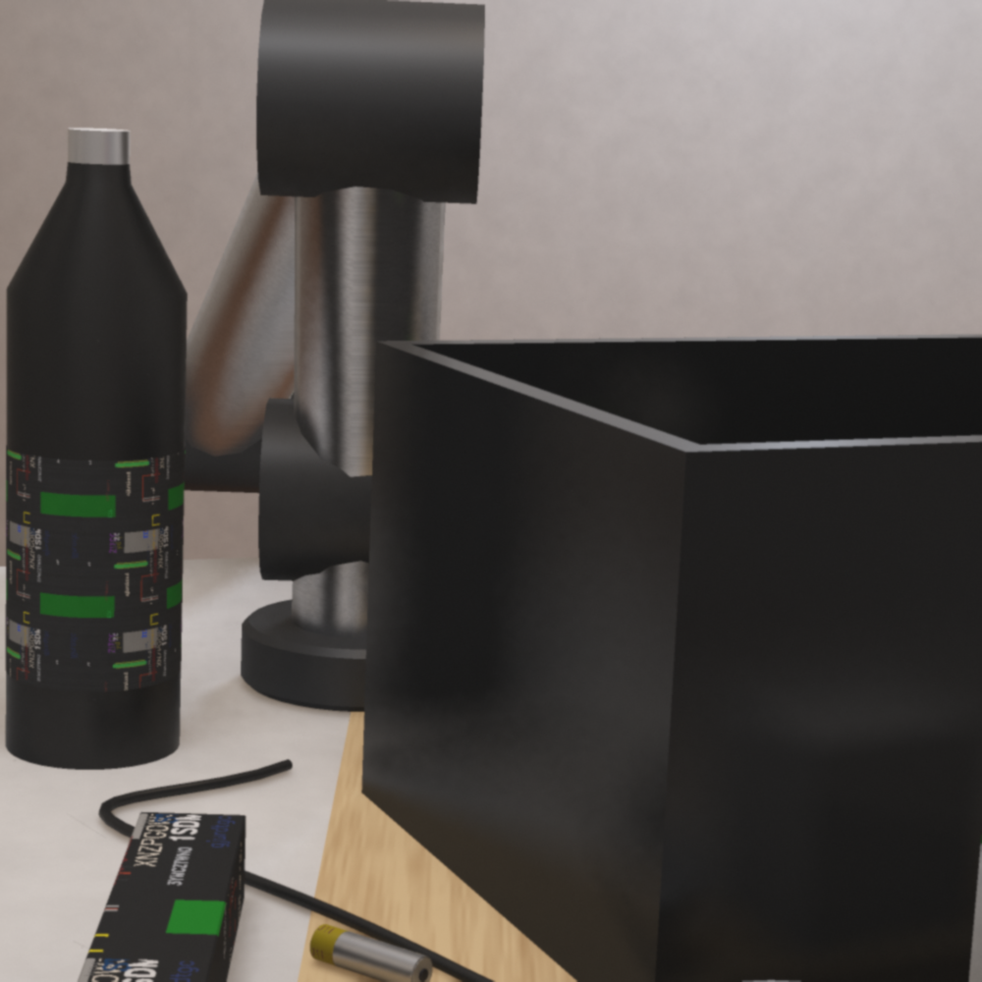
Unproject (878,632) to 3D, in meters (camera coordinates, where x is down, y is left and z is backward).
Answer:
(0.052, -0.142, -0.827)

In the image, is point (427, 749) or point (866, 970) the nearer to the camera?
point (866, 970)

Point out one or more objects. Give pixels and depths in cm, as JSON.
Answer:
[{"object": "battery", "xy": [368, 955], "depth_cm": 86.4}]

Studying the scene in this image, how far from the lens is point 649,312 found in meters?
4.488

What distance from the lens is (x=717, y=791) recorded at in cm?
81.1

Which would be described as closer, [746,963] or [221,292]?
[746,963]

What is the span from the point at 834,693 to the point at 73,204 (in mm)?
468

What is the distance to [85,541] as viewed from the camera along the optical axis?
1088 millimetres

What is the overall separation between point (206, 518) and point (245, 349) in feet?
10.965

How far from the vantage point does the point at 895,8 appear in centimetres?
432.2

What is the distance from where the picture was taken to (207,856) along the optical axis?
890 mm

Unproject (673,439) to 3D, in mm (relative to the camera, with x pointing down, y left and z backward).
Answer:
(-18, -65, -804)

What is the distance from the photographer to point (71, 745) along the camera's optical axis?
110.8cm

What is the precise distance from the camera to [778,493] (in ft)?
2.617

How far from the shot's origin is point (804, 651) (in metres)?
0.815

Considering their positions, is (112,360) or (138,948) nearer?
(138,948)

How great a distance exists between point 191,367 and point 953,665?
0.730 m

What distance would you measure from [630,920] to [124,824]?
28.4 cm
